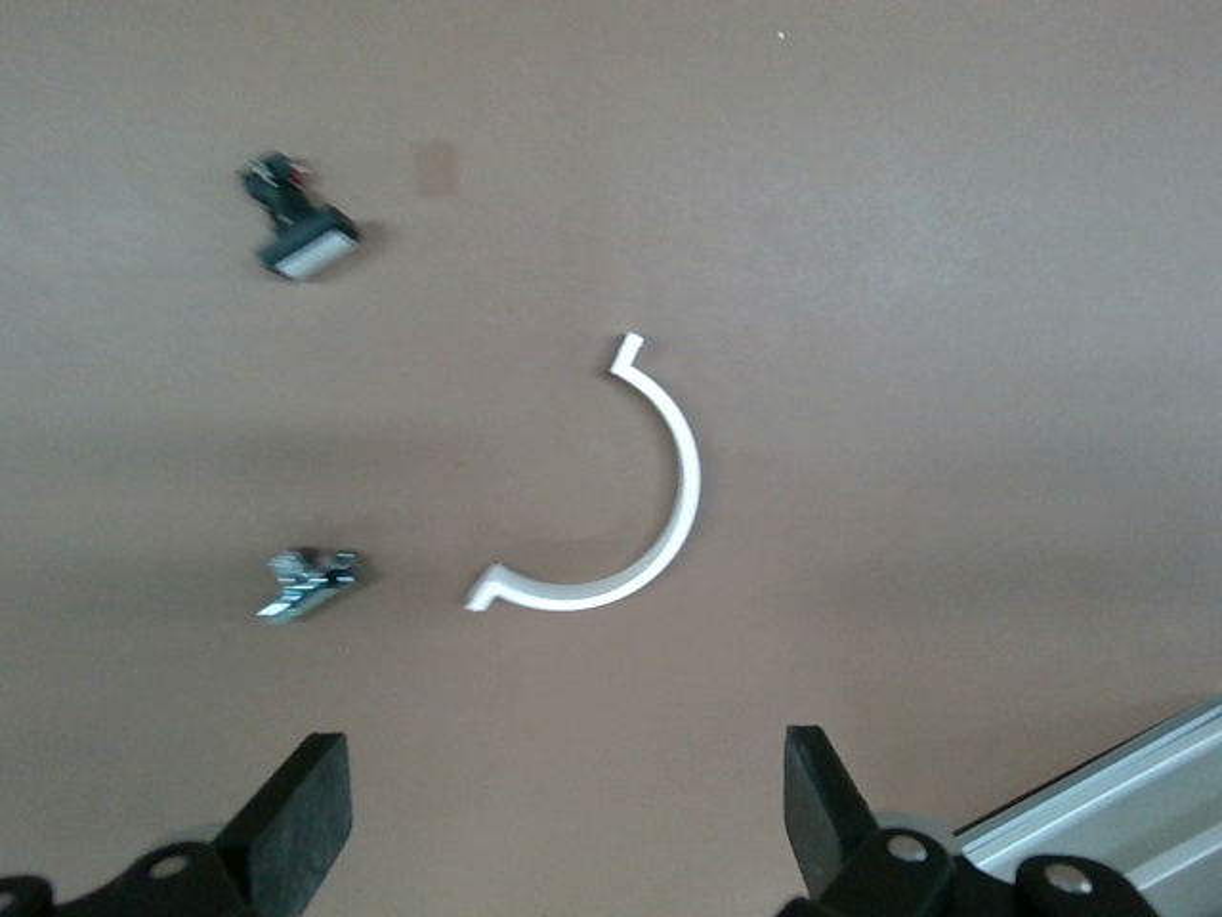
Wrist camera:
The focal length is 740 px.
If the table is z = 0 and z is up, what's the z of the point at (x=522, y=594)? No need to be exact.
Approximately 18 mm.
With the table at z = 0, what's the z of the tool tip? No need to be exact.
Approximately 304 mm.
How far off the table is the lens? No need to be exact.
Approximately 455 mm.
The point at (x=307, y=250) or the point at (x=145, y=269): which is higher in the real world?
The point at (x=307, y=250).
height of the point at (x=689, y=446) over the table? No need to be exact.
Approximately 20 mm.
